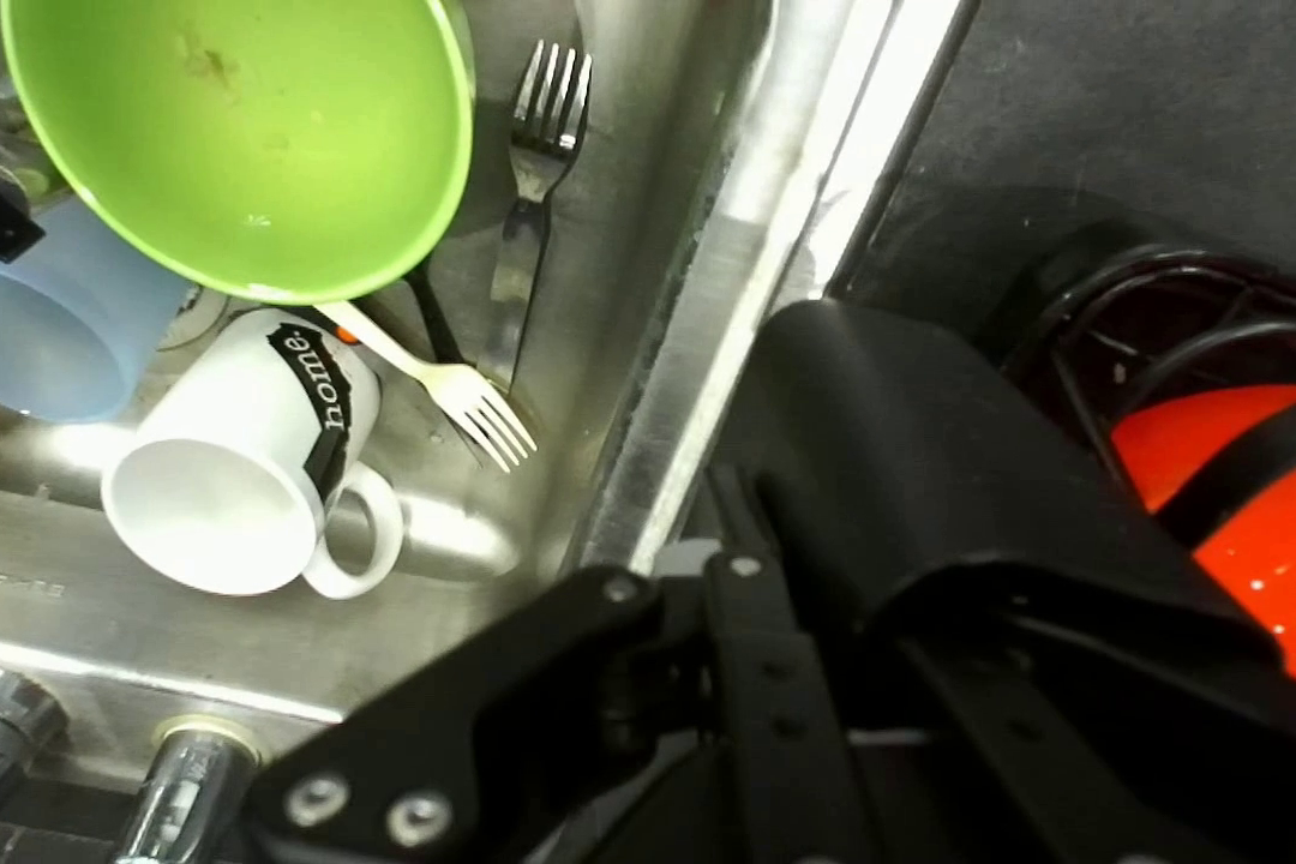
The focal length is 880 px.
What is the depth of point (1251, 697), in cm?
9.9
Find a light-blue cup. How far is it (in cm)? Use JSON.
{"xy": [40, 325], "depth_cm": 38.1}
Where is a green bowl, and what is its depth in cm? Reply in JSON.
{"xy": [253, 121], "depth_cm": 32.9}
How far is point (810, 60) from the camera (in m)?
0.214
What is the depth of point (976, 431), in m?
0.135
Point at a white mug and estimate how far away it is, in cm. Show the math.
Pixel: (227, 484)
Endpoints: (168, 393), (391, 568)
Size in the image = sqrt((391 - 168)^2 + (568 - 393)^2) = 283 px
Actual size: about 12.9 cm
Depth = focal length * actual size / size in the image = 880 * 12.9 / 283 = 40.1 cm
